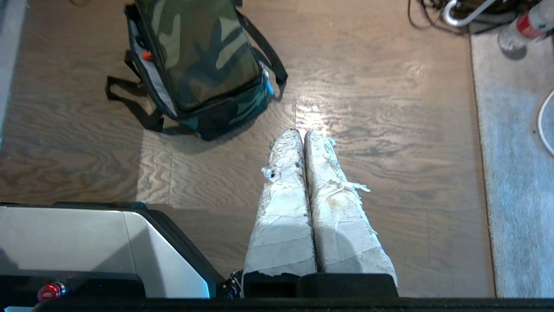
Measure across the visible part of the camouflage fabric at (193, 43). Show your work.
Real size ≈ 16.8 cm
Opposite edges: (160, 56), (240, 25)
Size in the image = sqrt((240 - 160)^2 + (56 - 25)^2) = 86 px
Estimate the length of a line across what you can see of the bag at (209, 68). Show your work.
Real size ≈ 35.9 cm
Opposite edges: (125, 54), (285, 81)
Size in the image = sqrt((285 - 125)^2 + (81 - 54)^2) = 162 px
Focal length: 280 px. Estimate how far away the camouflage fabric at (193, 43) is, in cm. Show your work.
Depth = focal length * real size / size in the image = 280 * 16.8 / 86 = 54.7 cm
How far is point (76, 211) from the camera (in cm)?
41.0
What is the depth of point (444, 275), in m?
0.64
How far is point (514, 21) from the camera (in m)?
0.68
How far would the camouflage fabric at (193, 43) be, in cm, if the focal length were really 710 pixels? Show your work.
Depth = focal length * real size / size in the image = 710 * 16.8 / 86 = 138.7 cm
